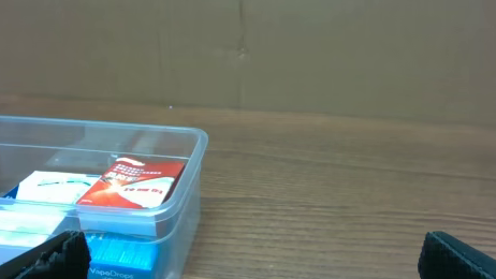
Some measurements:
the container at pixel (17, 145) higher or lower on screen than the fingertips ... higher
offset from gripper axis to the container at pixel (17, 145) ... left by 0.257 m, down by 0.110 m
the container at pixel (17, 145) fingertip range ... 0.384 m
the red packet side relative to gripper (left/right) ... left
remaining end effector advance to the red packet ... 0.189 m
